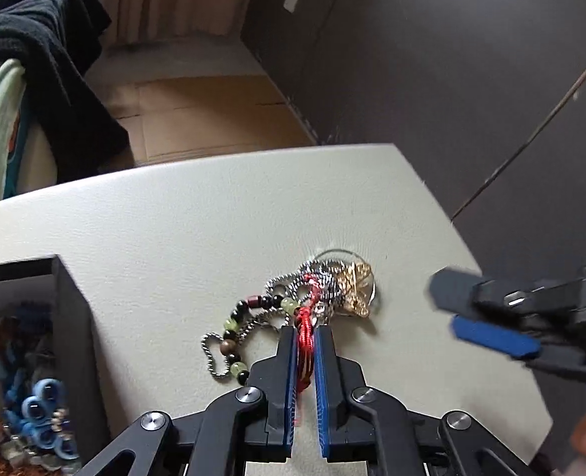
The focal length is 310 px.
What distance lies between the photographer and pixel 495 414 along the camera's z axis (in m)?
0.180

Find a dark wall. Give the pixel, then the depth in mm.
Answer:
(450, 32), 500 mm

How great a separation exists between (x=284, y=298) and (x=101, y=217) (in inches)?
5.34

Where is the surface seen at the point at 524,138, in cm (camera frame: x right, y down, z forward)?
(43.2, -19.7, 43.7)

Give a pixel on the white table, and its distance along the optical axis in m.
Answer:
(181, 218), 0.200 m

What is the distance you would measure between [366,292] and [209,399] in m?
0.126

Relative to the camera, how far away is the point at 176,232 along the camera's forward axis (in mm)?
193

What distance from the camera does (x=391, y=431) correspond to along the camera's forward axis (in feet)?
0.204

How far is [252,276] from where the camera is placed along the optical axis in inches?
7.60

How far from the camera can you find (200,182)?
0.221 metres

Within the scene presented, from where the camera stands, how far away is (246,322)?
174 mm

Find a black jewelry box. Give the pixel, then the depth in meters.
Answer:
[68, 307], 0.106 meters

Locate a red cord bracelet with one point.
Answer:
[305, 336]

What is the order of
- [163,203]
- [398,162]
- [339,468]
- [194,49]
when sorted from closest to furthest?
[339,468] < [163,203] < [398,162] < [194,49]

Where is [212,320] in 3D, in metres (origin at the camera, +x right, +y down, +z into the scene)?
(-0.047, 0.048, 0.169)

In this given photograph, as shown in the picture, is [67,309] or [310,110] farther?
[310,110]

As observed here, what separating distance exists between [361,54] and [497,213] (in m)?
0.563

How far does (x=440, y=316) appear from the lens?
0.219 metres

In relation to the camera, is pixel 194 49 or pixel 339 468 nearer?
pixel 339 468

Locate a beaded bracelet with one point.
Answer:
[238, 342]

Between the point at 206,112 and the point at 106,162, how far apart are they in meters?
0.388

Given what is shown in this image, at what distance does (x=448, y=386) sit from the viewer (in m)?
0.186
